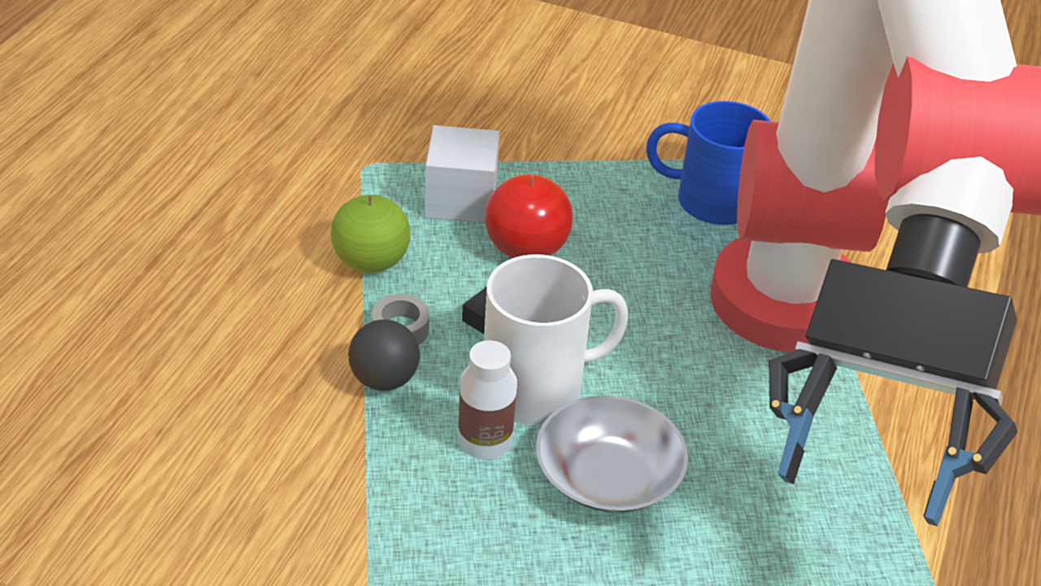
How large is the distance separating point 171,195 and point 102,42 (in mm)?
275

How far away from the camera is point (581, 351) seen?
3.578ft

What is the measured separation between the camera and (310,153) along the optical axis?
136.4cm

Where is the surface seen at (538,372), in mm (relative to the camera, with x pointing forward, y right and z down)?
(1079, 14, 60)

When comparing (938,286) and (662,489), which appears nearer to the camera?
(938,286)

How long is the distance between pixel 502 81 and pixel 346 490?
56.4cm

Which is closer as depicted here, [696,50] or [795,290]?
[795,290]

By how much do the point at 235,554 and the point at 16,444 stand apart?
0.663 ft

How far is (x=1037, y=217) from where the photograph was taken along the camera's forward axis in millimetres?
2690

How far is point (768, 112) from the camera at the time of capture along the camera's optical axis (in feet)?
4.790

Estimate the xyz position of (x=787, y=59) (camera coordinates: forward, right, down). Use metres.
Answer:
(3.051, 0.574, -0.501)

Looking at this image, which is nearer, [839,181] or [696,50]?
[839,181]

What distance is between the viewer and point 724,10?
10.464 feet

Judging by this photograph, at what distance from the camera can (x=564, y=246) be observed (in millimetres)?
1283

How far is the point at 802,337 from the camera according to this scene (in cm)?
118.0

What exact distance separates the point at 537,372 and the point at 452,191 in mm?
261

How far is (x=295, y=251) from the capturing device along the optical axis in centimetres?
125.7
